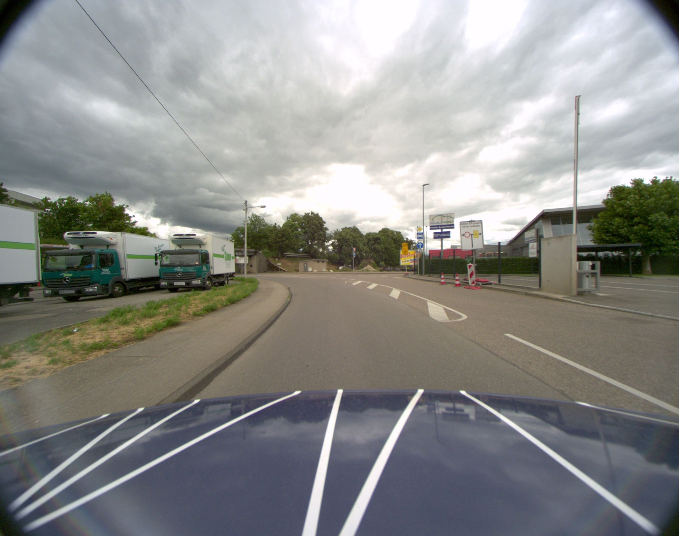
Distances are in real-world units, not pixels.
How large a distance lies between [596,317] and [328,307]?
7.97 m

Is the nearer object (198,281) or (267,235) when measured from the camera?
(198,281)

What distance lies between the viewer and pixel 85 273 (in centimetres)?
1118

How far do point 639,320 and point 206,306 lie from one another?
1245 centimetres

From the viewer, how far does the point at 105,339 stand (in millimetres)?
4953

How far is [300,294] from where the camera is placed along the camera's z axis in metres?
14.6

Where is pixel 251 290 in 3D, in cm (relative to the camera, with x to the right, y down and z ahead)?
(-512, 115, 1368)

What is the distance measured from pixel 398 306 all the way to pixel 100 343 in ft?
28.1

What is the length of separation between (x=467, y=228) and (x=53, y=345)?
15.6 metres

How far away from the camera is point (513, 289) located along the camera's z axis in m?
10.7

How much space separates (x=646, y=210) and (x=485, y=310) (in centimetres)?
2487

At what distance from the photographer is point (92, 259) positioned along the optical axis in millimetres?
13519

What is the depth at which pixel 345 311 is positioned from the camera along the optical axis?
8726 millimetres

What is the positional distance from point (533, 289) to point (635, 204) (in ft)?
63.8

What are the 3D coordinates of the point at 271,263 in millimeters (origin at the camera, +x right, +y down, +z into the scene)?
(-16902, -1648, 58334)

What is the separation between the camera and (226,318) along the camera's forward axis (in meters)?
7.28

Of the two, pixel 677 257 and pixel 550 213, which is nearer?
pixel 677 257

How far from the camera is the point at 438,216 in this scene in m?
41.2

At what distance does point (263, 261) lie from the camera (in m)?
59.4

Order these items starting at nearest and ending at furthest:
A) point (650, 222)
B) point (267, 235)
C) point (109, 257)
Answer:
1. point (109, 257)
2. point (650, 222)
3. point (267, 235)

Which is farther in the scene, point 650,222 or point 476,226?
point 650,222

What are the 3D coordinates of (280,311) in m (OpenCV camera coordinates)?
(-2.19, 1.47, 8.67)

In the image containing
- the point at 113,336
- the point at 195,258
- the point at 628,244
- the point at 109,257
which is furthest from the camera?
the point at 628,244
